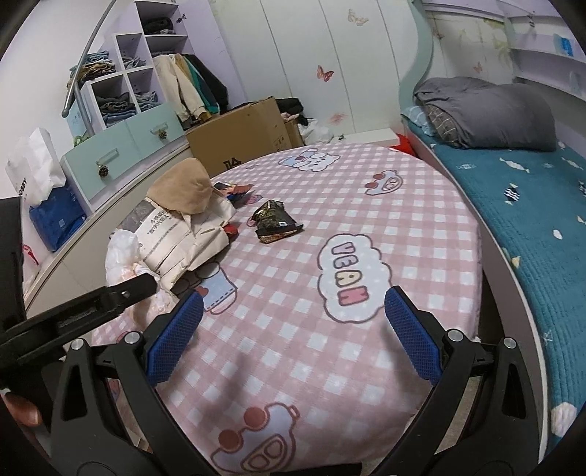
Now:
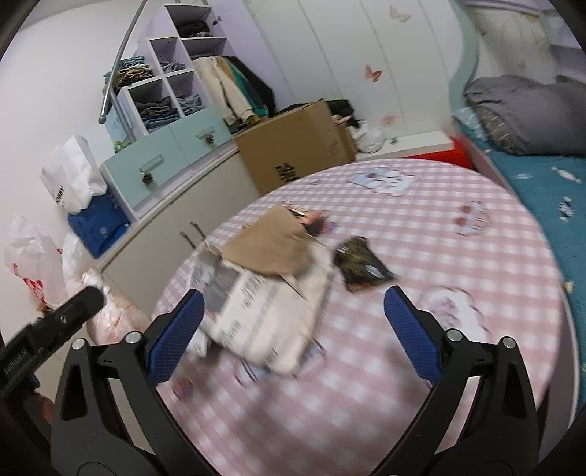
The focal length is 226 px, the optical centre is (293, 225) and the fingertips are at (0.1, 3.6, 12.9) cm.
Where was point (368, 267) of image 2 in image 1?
[278, 221]
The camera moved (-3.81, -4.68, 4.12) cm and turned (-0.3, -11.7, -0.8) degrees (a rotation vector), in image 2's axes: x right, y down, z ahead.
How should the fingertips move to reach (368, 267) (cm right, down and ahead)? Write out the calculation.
Same point in image 1: (278, 221)
Lens distortion: small
With the camera's turn undone = (278, 221) rotated by (0.3, 11.7, 0.8) degrees = (324, 220)
Disparity in y = 220 - 267 = -47 px
Pixels from centre = 220 - 225 = -5 px
Depth = (focal length * move down - pixels from centre * move ahead) / disparity = (226 * (-4.68) - (-5) * 4.12) / (-47) = (-1057.68 - (-20.6)) / (-47) = -1037.08 / (-47) = 22.1 cm
Right of the camera ≈ 7.7 cm
Down from the camera ≈ 4.3 cm
Offset = (right, down, depth) - fingertips = (7.7, 4.3, 22.1) - (0.1, 3.6, 12.9) = (7.6, 0.7, 9.2) cm
Is that point where the fingertips would close? no
